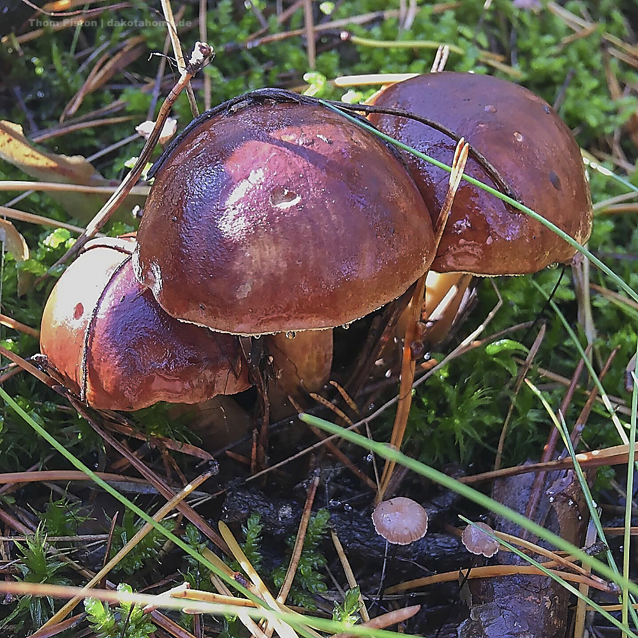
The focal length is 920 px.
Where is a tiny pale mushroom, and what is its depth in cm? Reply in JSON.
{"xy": [400, 520], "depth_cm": 18.3}
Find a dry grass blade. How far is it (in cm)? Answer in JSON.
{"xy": [415, 316], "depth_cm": 20.3}
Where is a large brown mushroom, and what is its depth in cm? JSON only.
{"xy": [281, 227], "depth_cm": 16.8}
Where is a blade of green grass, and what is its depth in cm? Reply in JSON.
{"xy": [587, 365], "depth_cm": 19.9}
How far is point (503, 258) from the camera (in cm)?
18.8
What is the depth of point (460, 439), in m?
0.222
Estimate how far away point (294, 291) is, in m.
0.169
